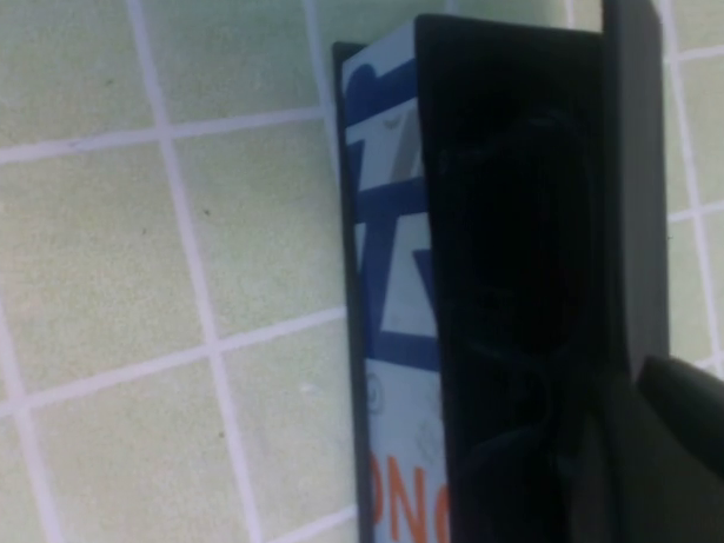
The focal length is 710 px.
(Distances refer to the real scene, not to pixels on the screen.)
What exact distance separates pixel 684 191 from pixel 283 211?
0.406 ft

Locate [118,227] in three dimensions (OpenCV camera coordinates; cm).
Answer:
(-5.1, -0.9, 15.0)

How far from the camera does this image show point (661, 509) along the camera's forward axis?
6.7 cm

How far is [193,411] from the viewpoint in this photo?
0.512ft

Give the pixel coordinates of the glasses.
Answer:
(503,292)

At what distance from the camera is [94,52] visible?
0.148m

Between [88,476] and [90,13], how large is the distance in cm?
9.5

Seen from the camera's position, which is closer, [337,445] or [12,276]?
[12,276]

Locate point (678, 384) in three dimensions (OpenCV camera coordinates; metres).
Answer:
(0.045, 0.016, 0.102)

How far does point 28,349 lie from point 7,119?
4.5 cm

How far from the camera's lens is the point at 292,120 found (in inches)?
6.60

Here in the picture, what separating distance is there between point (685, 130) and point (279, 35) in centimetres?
12.5

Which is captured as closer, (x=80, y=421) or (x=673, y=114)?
(x=80, y=421)

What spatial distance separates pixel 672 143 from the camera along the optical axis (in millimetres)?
212

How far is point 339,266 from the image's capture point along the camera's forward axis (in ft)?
0.562

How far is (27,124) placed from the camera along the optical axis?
0.142 m

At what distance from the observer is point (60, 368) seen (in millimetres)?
144

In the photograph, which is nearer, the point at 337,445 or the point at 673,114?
the point at 337,445
